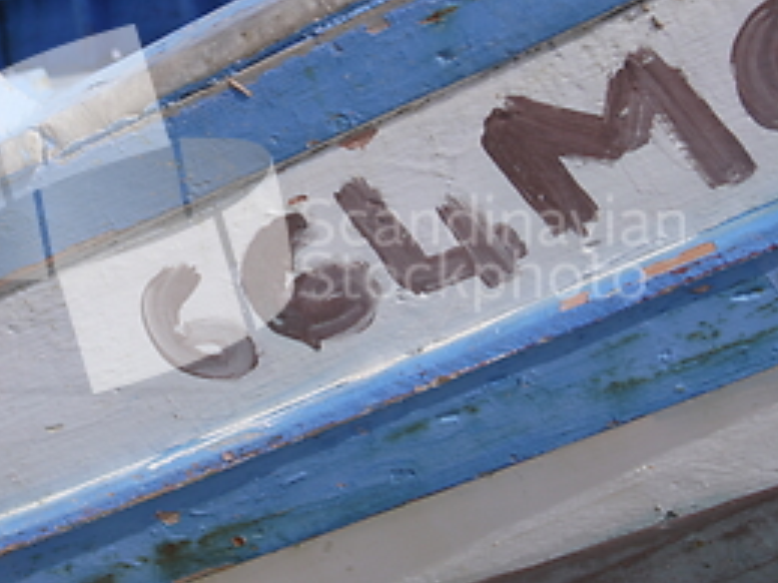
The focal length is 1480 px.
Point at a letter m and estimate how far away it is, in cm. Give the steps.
Location: (608, 139)
Opposite edges: (491, 157), (716, 118)
Apparent size = √((716 − 491)² + (157 − 118)²) = 228 px
Actual size ≈ 13.2 cm
Distance from the camera = focal length × actual size ÷ apparent size = 1480 × 13.2 ÷ 228 = 85.7 cm
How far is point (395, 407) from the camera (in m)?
0.93
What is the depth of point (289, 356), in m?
0.93
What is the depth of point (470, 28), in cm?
83.9
